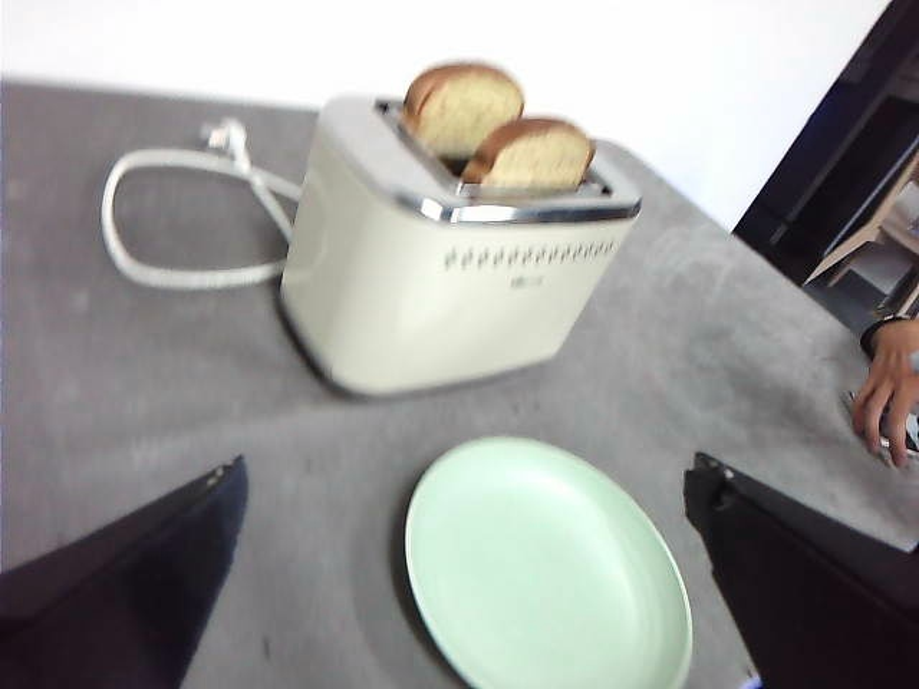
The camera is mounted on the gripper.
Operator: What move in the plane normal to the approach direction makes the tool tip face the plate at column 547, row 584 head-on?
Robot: 5.1 cm right and 22.8 cm down
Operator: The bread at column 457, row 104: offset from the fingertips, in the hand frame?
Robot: 0.9 cm left, 7.0 cm up and 38.4 cm forward
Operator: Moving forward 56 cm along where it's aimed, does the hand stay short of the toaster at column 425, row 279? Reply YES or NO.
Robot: NO
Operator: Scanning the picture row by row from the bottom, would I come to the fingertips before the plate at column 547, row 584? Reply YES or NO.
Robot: NO
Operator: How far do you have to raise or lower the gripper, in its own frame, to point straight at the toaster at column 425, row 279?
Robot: 3.7 cm down
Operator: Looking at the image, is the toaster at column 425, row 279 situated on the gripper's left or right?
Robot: left
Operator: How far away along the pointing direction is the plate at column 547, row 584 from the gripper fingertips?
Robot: 23.5 cm
